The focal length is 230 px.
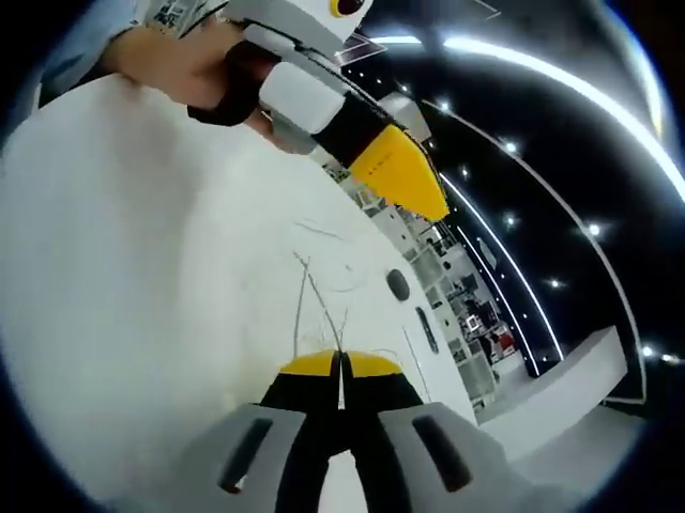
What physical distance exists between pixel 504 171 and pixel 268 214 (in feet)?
12.93

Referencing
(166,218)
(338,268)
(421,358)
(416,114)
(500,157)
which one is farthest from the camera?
(416,114)

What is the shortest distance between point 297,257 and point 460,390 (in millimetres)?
748

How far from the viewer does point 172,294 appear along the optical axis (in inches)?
3.75

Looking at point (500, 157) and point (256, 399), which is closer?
point (256, 399)

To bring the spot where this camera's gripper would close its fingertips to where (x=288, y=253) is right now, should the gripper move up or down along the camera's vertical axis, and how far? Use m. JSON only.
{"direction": "up", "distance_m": 0.057}

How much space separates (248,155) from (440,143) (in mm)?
5171

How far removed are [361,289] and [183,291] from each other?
0.878ft

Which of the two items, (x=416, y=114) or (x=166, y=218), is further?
(x=416, y=114)

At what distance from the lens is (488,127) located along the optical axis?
2392 mm

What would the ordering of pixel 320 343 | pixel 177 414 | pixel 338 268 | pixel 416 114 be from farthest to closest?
pixel 416 114, pixel 338 268, pixel 320 343, pixel 177 414

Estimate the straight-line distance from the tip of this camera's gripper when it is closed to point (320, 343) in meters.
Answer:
0.07

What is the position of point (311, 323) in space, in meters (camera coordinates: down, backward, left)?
(0.060, -0.192, 0.026)

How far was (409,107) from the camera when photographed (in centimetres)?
371.8

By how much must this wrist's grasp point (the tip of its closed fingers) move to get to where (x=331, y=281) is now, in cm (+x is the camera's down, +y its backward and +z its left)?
(-2.4, -14.3, 2.3)

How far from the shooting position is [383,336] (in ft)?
1.03

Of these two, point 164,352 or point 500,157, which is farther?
point 500,157

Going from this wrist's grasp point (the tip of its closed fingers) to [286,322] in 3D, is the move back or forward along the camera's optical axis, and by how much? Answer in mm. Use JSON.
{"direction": "forward", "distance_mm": 37}

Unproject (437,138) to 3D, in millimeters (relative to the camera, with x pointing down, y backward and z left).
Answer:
(-2590, -4210, -2117)

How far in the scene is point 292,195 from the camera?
31.7 cm

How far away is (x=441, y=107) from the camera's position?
123.12 inches

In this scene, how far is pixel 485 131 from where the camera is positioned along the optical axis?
250.9cm

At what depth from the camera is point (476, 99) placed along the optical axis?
2191 mm

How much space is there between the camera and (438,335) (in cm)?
76.4

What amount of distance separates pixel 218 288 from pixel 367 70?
5964 millimetres

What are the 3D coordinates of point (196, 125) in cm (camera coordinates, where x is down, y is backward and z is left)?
(-14.5, -18.4, 16.2)

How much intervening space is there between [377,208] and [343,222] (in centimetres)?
281.8
